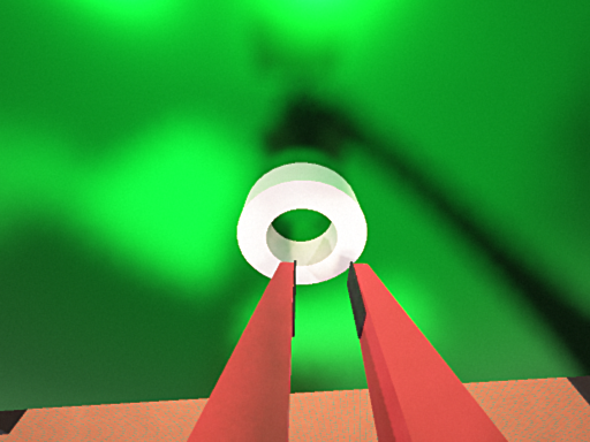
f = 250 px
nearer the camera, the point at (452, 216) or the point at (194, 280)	the point at (452, 216)
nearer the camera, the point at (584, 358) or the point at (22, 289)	the point at (22, 289)
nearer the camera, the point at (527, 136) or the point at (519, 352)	the point at (527, 136)
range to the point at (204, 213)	0.127 metres
